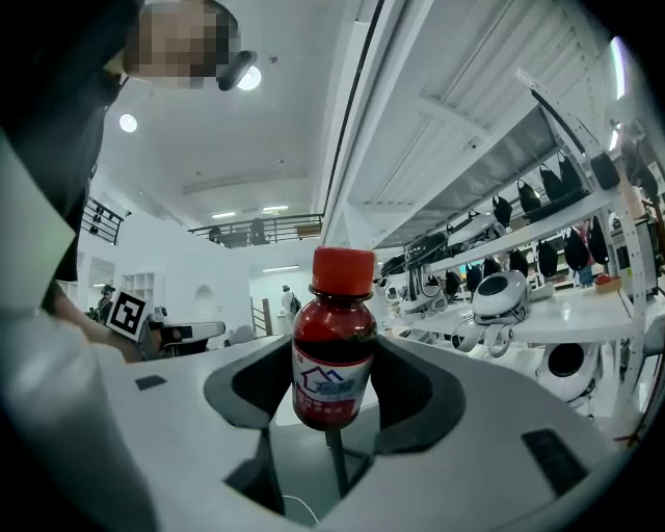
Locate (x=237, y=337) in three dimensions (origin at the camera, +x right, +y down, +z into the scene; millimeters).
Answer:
(-1600, 1230, 2266)

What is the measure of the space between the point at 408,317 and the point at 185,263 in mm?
3775

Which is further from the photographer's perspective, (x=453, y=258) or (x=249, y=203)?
(x=249, y=203)

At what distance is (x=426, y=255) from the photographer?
99.9 centimetres

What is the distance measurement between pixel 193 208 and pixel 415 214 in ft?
29.353

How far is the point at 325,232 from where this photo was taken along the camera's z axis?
3.942 meters

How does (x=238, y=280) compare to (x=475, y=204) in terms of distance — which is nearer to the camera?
(x=475, y=204)

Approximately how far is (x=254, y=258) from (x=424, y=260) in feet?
15.101

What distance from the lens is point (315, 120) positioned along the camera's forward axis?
333.3 cm

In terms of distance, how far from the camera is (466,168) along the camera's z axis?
1.965 feet

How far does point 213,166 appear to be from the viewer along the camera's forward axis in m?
4.228

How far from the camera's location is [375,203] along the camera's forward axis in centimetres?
283.1

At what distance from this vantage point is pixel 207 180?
15.331 feet

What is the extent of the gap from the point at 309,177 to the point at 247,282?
5.024m

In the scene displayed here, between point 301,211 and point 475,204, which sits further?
point 301,211

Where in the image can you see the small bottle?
(334, 347)

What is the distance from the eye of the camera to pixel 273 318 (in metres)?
4.960

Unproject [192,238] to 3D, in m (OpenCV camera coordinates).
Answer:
(-2.845, -0.506, 2.564)
